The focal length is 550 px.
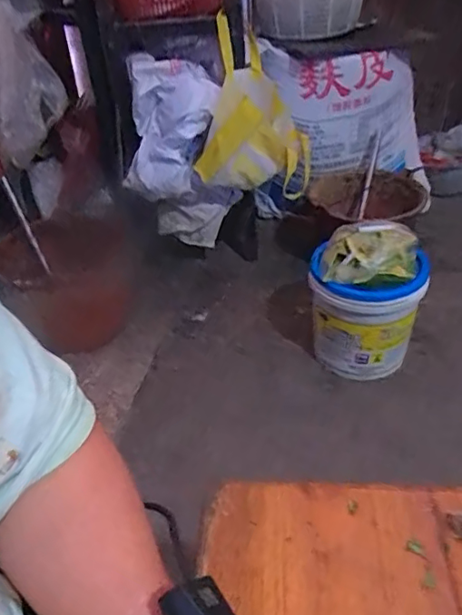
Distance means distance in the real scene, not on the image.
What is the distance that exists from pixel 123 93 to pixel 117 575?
46.96 inches

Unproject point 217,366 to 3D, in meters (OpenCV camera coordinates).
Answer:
(-0.032, 0.140, 1.282)

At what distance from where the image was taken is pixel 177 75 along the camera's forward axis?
1213 millimetres

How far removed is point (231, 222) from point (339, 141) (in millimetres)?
392

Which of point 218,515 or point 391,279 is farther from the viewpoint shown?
point 391,279

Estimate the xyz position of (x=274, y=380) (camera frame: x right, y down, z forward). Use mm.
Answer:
(99, 167, 1231)

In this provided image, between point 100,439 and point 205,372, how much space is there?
3.145 ft

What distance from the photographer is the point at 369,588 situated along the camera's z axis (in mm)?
377

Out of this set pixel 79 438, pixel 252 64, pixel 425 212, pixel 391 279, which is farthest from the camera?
pixel 425 212

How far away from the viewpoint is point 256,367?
1249 mm

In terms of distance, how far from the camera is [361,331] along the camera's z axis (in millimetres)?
1138

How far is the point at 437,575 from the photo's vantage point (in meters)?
0.380

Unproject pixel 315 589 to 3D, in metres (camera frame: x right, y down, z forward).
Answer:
(0.060, 0.202, 0.378)

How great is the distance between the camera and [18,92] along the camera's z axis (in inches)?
47.23

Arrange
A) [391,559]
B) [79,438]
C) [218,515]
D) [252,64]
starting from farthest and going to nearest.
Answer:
[252,64] > [218,515] > [391,559] > [79,438]

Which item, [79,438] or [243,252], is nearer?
[79,438]

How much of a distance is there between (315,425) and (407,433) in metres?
0.188

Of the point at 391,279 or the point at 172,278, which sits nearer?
the point at 391,279

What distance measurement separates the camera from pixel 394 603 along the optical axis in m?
0.368

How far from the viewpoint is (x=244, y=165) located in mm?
1364

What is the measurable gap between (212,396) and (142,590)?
3.172 feet

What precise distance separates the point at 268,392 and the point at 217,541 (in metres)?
0.811

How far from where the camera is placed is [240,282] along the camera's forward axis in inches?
61.69
